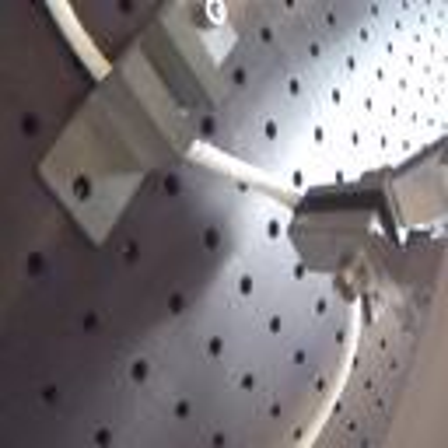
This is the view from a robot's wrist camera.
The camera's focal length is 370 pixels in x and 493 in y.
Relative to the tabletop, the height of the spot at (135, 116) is 2.0 cm.
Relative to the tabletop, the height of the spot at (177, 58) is 2.4 cm.
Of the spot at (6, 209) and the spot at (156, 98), the spot at (156, 98) is higher.
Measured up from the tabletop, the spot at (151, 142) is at 1.9 cm.
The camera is 12.4 cm above the tabletop.
